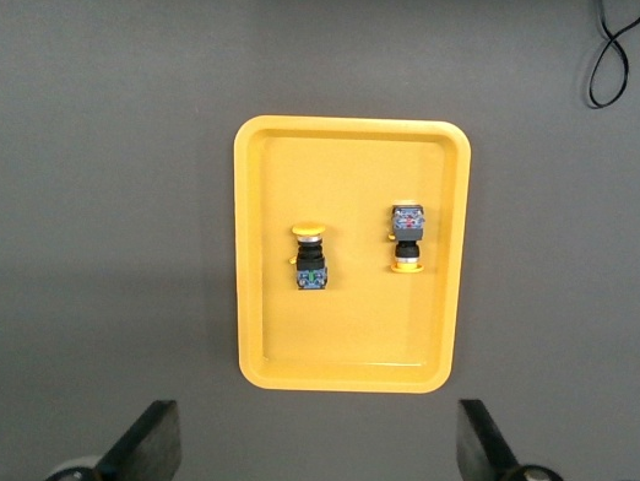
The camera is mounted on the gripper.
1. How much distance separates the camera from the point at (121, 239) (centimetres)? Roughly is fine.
60 centimetres
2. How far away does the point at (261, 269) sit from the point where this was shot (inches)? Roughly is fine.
23 inches
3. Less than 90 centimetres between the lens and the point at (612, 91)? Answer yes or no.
Yes
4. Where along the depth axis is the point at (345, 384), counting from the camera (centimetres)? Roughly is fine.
60 centimetres
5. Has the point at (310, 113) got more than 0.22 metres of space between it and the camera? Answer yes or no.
Yes
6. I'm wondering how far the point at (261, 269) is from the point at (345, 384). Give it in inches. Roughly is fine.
7 inches
